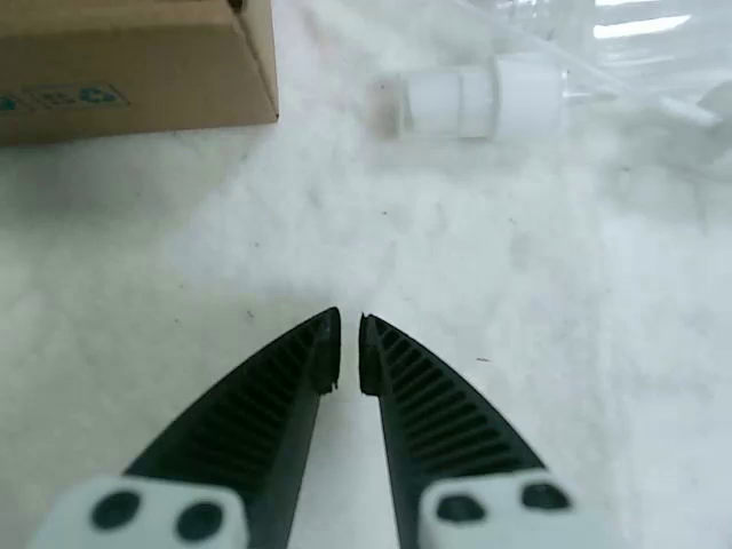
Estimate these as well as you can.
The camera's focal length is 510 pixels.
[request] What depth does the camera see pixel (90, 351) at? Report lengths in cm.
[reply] 16.9
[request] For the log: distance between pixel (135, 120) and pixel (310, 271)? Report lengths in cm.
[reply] 7.2
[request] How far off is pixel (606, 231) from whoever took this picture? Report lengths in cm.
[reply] 18.7
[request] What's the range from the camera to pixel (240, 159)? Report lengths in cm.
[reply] 17.9
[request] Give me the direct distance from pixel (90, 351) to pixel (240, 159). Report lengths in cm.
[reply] 8.0
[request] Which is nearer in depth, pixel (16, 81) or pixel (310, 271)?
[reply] pixel (16, 81)
